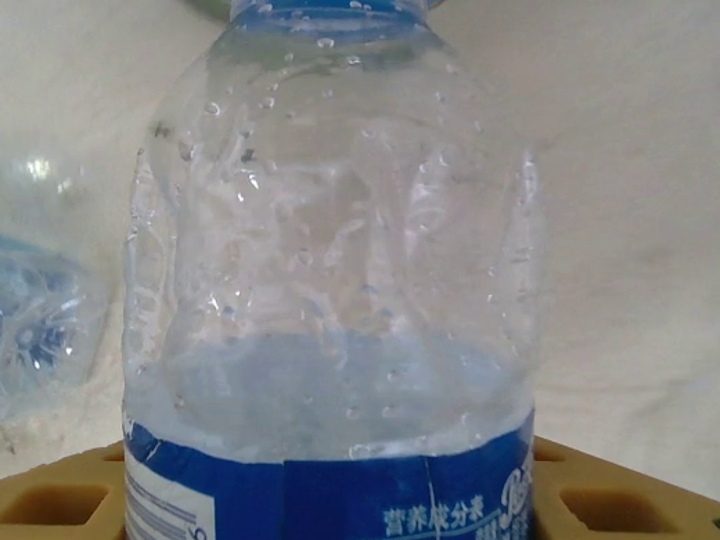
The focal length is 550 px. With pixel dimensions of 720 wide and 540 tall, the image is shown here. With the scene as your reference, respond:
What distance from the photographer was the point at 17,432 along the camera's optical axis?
21.0 centimetres

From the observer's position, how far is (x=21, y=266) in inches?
6.42

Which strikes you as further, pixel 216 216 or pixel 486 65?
pixel 486 65

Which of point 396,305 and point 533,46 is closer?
point 396,305

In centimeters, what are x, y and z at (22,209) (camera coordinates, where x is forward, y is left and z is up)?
(21.8, 14.0, 2.5)

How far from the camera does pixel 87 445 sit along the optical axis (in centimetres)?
20.4

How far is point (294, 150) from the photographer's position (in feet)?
0.222

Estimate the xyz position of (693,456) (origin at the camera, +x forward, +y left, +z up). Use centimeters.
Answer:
(16.7, -9.9, -5.5)

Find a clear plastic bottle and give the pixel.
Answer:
(328,248)

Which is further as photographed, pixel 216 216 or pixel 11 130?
pixel 11 130

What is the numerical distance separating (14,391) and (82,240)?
0.069m

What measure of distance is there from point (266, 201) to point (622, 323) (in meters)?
0.145

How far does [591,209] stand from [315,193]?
13.9 cm

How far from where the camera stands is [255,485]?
51mm

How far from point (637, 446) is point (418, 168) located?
0.468 ft

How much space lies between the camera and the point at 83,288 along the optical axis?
0.183m

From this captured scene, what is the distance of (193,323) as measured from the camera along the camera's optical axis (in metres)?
0.062

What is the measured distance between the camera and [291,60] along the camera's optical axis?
7.5 centimetres
